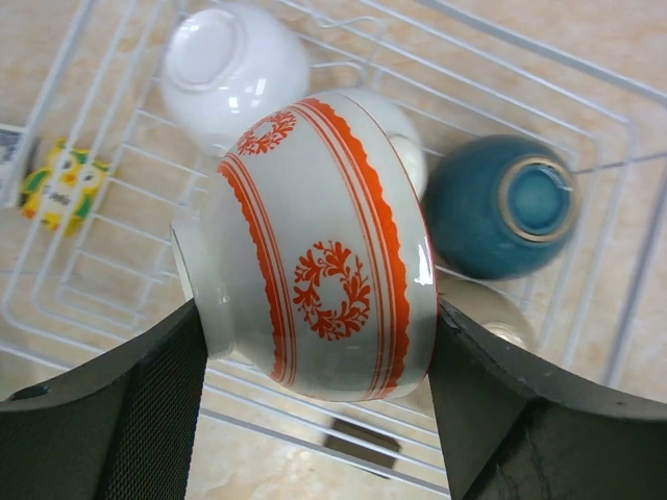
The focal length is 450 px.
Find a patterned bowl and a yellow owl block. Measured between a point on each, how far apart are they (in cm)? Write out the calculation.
Patterned bowl: at (303, 252), depth ≈ 12.0 cm
Yellow owl block: at (55, 184), depth ≈ 35.2 cm
Gap in the image plane ≈ 21.0 cm
Depth gap = 35.2 − 12.0 = 23.2 cm
Distance = √(gap in the image plane² + depth gap²) = √(21.0² + 23.2²) = 31.3 cm
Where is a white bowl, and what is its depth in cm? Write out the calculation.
Position in the image: (236, 59)
Edge pixels: (170, 111), (286, 27)
Apparent size = √((286 − 170)² + (111 − 27)²) = 143 px
Actual size ≈ 9.7 cm
Depth = focal length × actual size ÷ apparent size = 450 × 9.7 ÷ 143 = 30.5 cm
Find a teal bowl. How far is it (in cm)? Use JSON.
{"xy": [500, 202], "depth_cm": 31.6}
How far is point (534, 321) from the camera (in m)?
0.412
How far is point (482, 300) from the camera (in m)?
0.329
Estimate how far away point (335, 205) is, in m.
0.119
